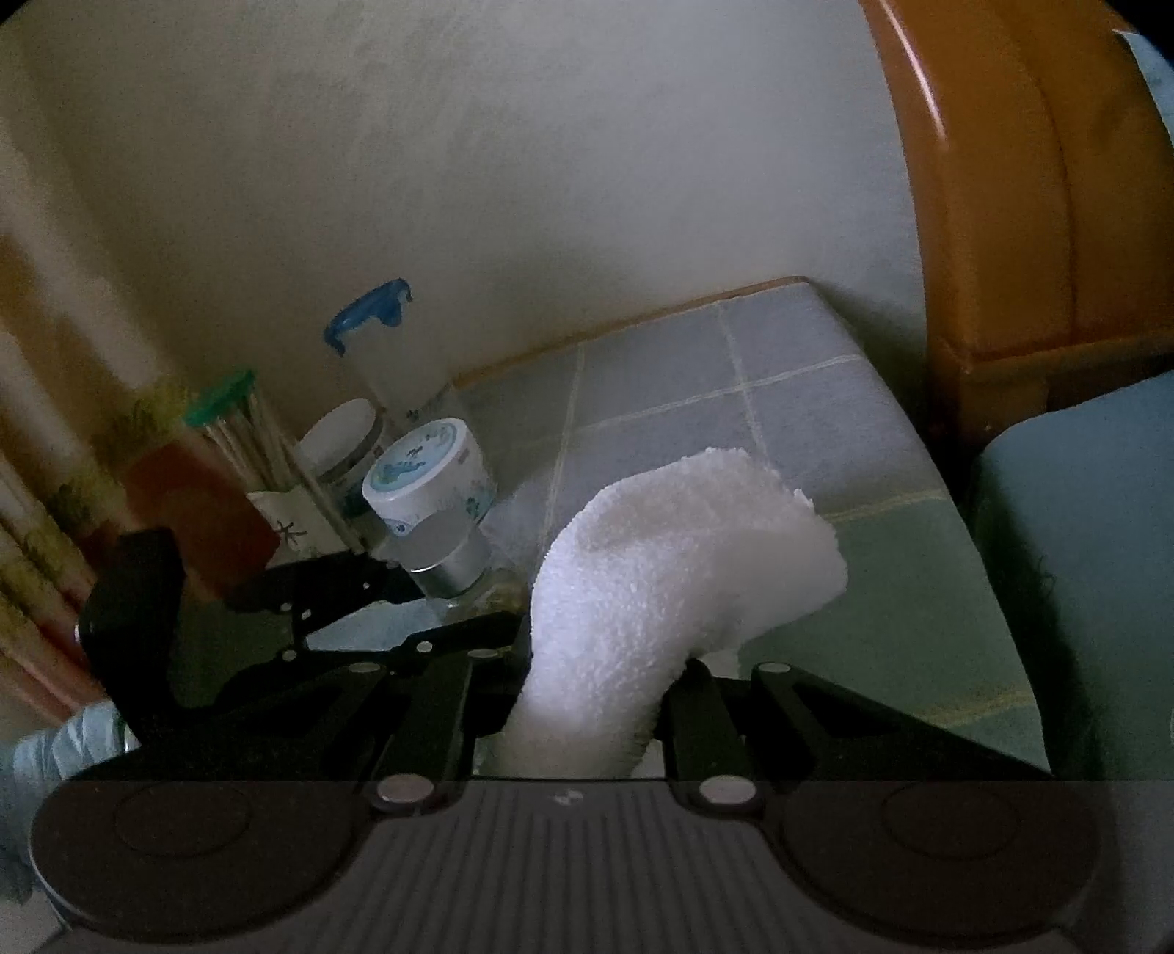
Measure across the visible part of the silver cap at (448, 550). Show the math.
True span ≈ 3.8 cm
Endpoints: (413, 579), (478, 528)
Span in pixels = √((478 - 413)² + (579 - 528)²) = 83 px
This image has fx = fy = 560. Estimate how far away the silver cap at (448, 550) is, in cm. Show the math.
Depth = focal length × true span / span in pixels = 560 × 3.8 / 83 = 25.6 cm
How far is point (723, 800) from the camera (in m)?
0.053
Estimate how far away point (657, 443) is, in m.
0.374
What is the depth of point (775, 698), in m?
0.078
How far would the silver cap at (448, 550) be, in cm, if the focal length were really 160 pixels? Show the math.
Depth = focal length × true span / span in pixels = 160 × 3.8 / 83 = 7.3 cm
